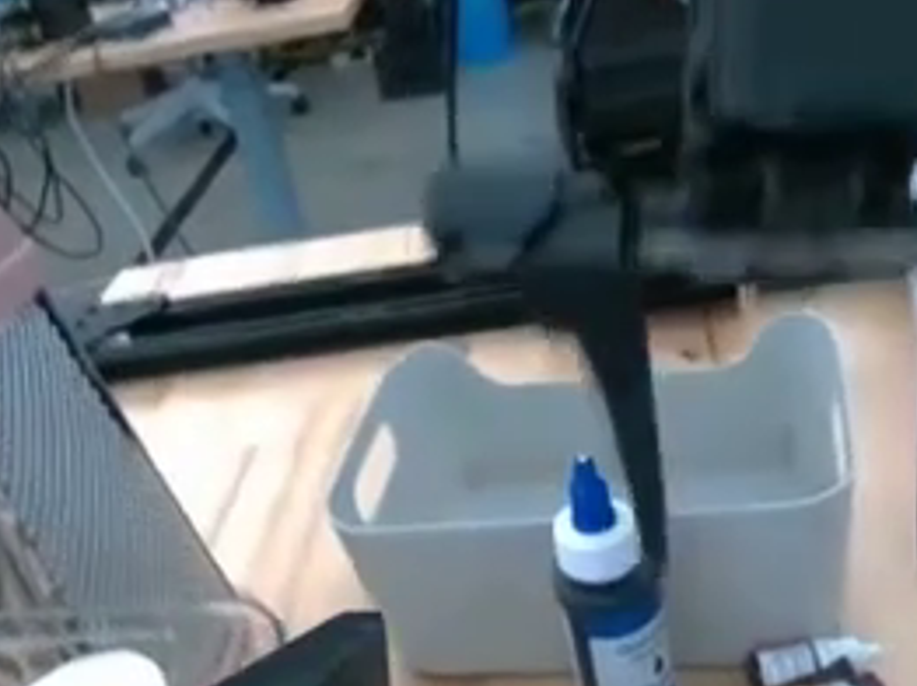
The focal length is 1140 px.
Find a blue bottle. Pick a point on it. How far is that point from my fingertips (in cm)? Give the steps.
Where the fingertips would meet: pixel (692, 673), depth ≈ 11.0 cm
Blue bottle: pixel (603, 575), depth ≈ 36.1 cm
Ahead = object depth - fingertip depth = 36.1 - 11.0 = 25.1 cm
Right of the fingertips ≈ -0.5 cm
Down from the fingertips ≈ 1.3 cm
Total distance = √(ahead² + right² + down²) = √(25.1² + (-0.5)² + 1.3²) = 25.1 cm
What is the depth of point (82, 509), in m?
0.399
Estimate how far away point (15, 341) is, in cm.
37.4
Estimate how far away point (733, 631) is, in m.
0.419
